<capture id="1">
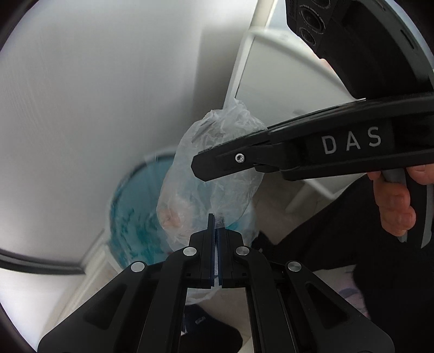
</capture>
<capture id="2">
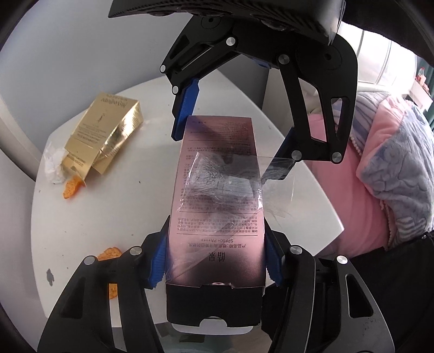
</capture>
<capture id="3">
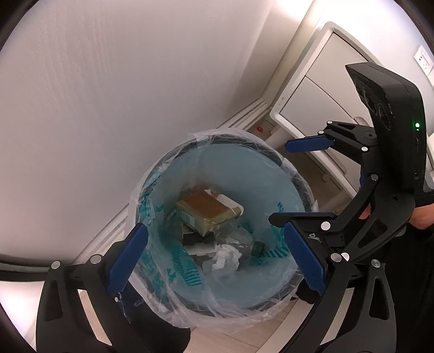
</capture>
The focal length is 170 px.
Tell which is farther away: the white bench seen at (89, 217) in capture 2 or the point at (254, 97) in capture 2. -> The point at (254, 97) in capture 2
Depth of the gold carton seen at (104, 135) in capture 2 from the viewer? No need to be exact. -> 14 cm
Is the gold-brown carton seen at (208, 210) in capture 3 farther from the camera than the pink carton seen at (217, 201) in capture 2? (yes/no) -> Yes
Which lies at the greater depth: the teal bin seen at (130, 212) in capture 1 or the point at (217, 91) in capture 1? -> The point at (217, 91) in capture 1
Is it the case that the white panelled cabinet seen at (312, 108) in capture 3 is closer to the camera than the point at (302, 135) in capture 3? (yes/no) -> Yes
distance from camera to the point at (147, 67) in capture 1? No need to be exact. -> 22 cm
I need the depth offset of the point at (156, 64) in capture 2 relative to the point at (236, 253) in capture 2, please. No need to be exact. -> 16 cm
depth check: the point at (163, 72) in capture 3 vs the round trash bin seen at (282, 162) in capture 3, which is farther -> The round trash bin seen at (282, 162) in capture 3
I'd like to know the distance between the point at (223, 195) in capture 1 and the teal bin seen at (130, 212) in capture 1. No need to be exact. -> 26 cm
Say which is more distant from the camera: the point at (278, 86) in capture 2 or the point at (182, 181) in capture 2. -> The point at (278, 86) in capture 2
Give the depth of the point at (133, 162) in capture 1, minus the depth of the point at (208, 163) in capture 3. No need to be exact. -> 11 cm
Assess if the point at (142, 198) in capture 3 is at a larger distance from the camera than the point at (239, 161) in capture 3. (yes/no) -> No
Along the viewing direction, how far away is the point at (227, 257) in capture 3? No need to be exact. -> 30 cm
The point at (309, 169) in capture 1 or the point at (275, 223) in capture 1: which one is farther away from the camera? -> The point at (275, 223) in capture 1
